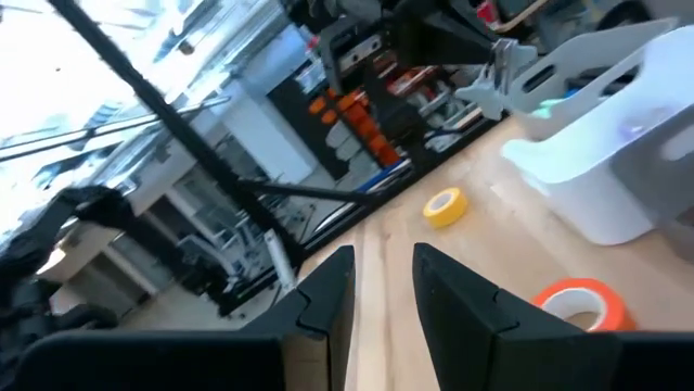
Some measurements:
Question: Drawing a vertical line through the yellow roll at (445, 207), how many of the orange tape roll at (577, 297) and the yellow roll at (445, 207) lie strictly to its left in the picture: none or one?
Answer: None.

Question: A person facing the same way as the camera: which side of the orange tape roll at (577, 297) is the yellow roll at (445, 207) on for them, right or left?
Answer: Left.

Question: A laser rangefinder at the camera fires one pulse that strikes both the yellow roll at (445, 207) and the orange tape roll at (577, 297). Does the reflection off the yellow roll at (445, 207) come back earlier?
Answer: No.

Question: Assuming the orange tape roll at (577, 297) and the yellow roll at (445, 207) were identical in real size, which would cover fewer pixels, the orange tape roll at (577, 297) or the yellow roll at (445, 207)?
Answer: The yellow roll.

